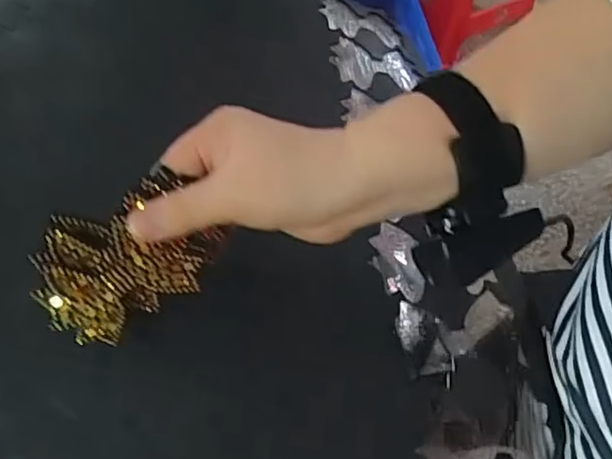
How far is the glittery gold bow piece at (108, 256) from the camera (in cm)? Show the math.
Opposite edges: (57, 331), (219, 226)
Real size: about 9.8 cm
Size in the image = sqrt((219 - 57)^2 + (331 - 226)^2) = 193 px
Focal length: about 620 px
Depth = focal length * real size / size in the image = 620 * 9.8 / 193 = 31.5 cm
